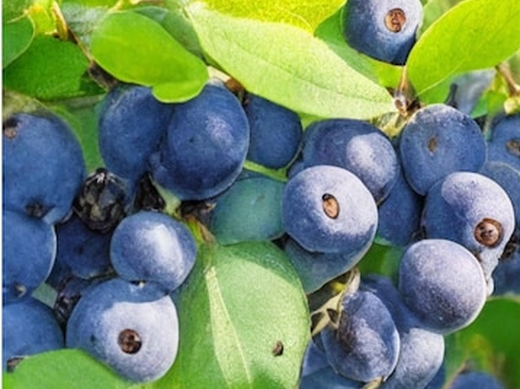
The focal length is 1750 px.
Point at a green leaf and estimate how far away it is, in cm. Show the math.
Position in the image: (288, 66)
Opposite edges: (191, 19), (392, 111)
Apparent span = sqrt((392 - 191)^2 + (111 - 19)^2) = 221 px
Real span ≈ 3.1 cm
Depth = focal length * real span / apparent span = 1750 * 3.1 / 221 = 24.5 cm
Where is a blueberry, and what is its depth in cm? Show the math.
Position in the image: (202, 145)
Opposite edges: (176, 196), (230, 92)
Apparent span = sqrt((230 - 176)^2 + (196 - 92)^2) = 117 px
Real span ≈ 1.6 cm
Depth = focal length * real span / apparent span = 1750 * 1.6 / 117 = 23.9 cm
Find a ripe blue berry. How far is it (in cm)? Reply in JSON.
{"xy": [382, 19], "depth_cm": 25.0}
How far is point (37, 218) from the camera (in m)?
0.234
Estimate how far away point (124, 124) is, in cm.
23.8
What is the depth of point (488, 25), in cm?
25.6
